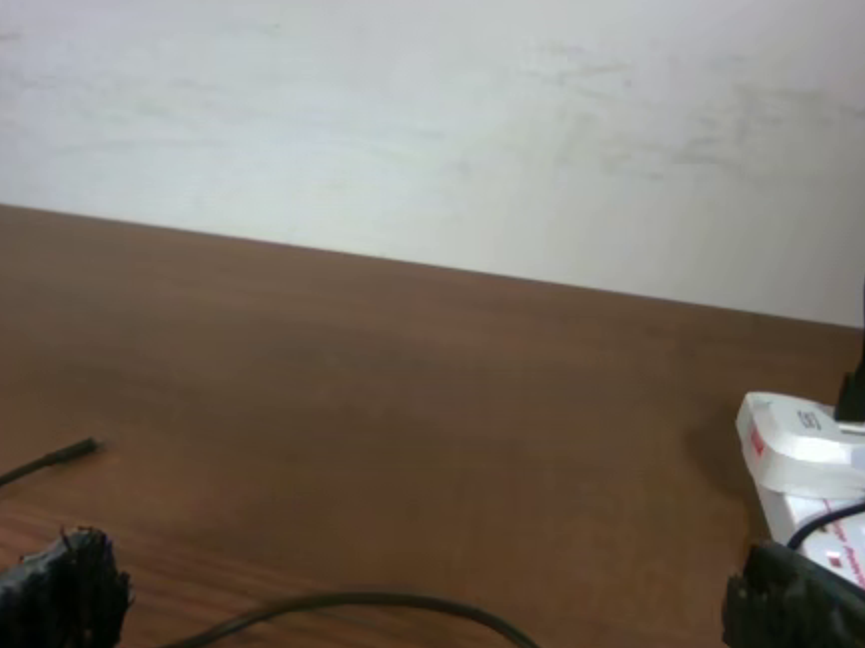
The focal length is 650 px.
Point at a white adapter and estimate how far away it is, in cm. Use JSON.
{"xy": [820, 459], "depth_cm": 32.6}
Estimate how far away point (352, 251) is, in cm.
65.1
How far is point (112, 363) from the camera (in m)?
0.45
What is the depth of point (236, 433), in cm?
39.1
